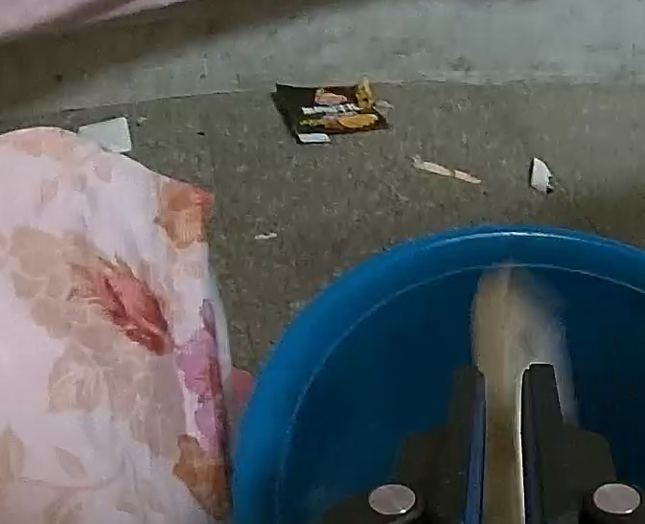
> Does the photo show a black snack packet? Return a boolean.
true
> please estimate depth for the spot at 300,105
I'd say 111.8 cm.
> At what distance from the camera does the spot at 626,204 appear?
Around 102.8 cm.
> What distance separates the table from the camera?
I don't see any table in this image.
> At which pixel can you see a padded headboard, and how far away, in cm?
There isn't a padded headboard in this view.
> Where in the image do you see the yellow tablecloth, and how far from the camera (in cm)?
I can't tell, because I don't see any yellow tablecloth.
